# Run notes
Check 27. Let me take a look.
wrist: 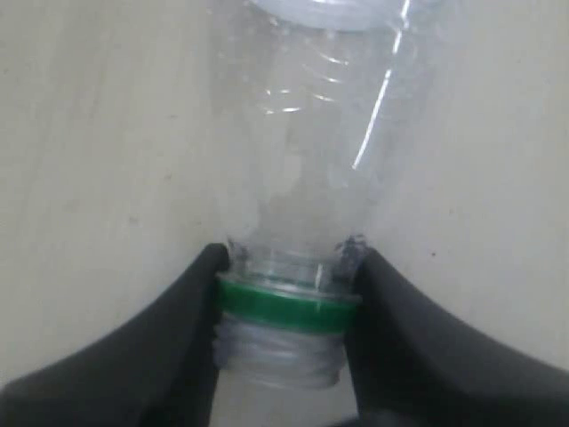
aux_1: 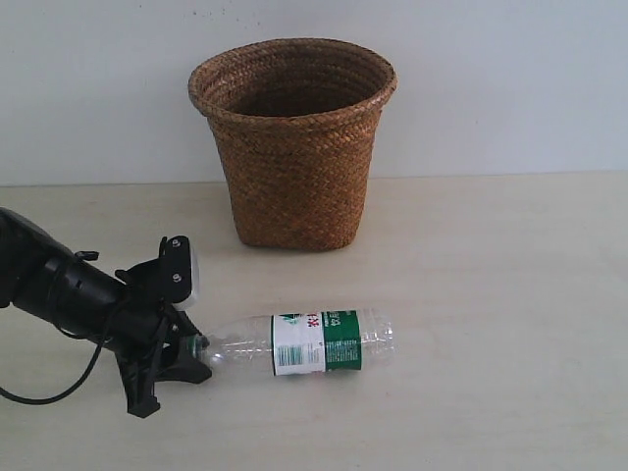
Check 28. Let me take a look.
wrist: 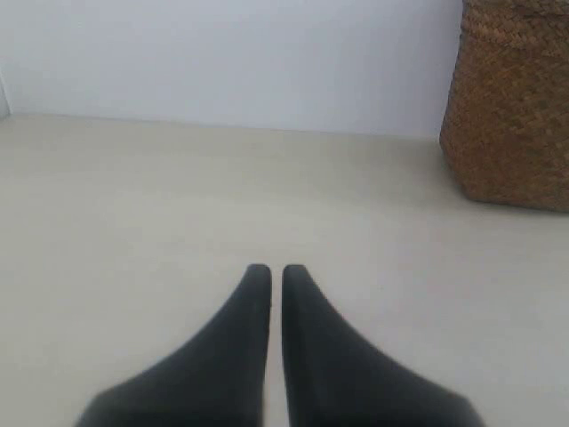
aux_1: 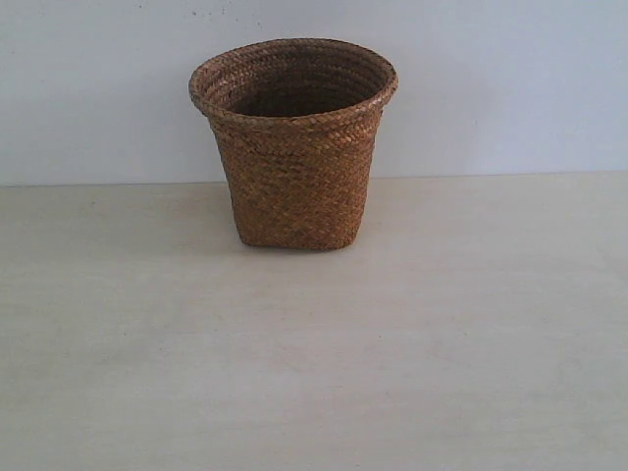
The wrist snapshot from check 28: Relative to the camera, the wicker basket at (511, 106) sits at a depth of 448 millimeters.
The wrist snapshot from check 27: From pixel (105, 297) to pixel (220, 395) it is 47 millimeters.
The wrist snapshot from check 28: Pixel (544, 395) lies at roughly 306 millimeters from the camera.
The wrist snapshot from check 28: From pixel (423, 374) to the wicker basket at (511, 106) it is 286 millimeters.
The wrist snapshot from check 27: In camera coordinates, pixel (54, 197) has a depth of 147 millimeters.
